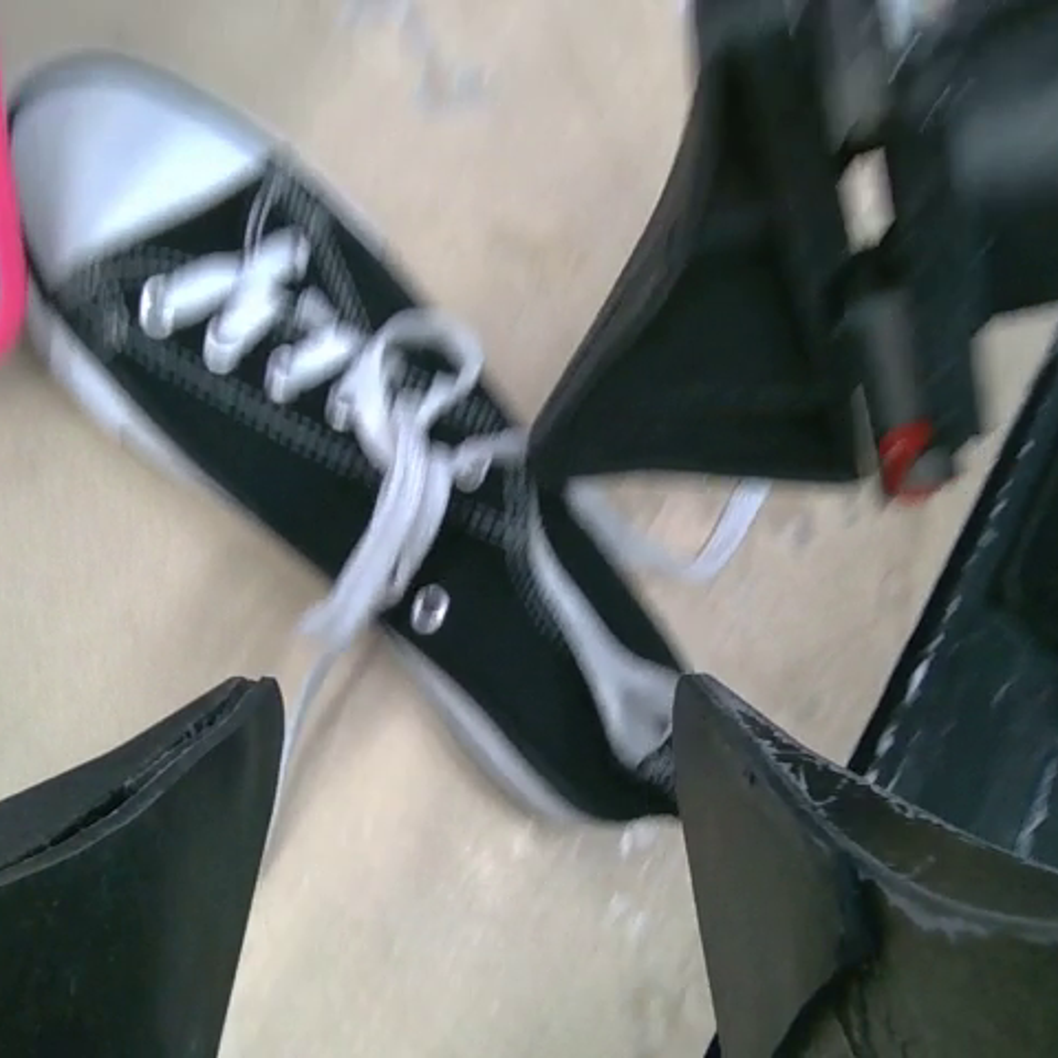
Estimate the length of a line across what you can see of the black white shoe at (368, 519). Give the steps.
Real span ~ 23.3 cm
Edge pixels: (73, 57), (558, 817)
Apparent span = sqrt((558 - 73)**2 + (817 - 57)**2) = 902 px
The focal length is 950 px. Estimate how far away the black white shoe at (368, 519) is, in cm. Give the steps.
Distance from the camera = focal length * real span / apparent span = 950 * 23.3 / 902 = 24.5 cm
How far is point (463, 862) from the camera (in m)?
0.26
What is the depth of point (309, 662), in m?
0.26
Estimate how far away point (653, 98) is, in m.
0.35
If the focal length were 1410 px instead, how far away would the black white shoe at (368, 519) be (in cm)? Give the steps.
Distance from the camera = focal length * real span / apparent span = 1410 * 23.3 / 902 = 36.4 cm
